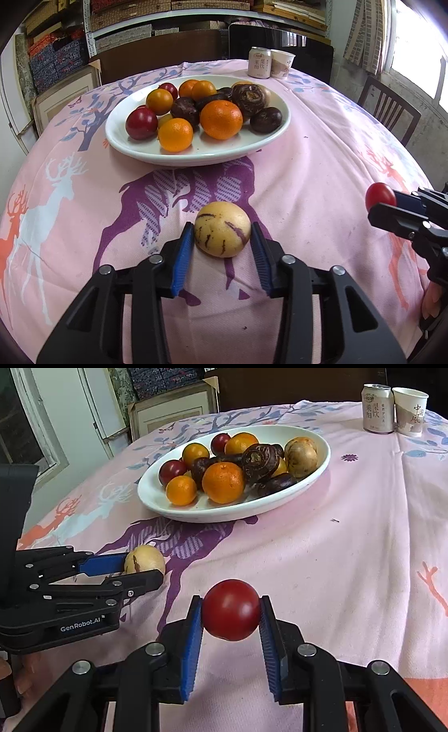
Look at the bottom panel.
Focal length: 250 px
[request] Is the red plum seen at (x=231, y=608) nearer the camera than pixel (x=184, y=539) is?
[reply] Yep.
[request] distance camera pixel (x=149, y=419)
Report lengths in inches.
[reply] The camera is 52.3 in from pixel (x=149, y=419).
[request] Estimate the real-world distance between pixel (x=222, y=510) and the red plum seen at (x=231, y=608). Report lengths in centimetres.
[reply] Close to 12.4 cm.
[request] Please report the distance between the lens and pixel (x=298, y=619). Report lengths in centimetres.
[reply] Pixel (x=298, y=619) sits about 16.0 cm away.
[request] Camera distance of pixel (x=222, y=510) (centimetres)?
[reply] Pixel (x=222, y=510) sits about 21.5 cm away.
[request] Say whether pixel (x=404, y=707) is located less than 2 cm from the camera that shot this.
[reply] Nope.
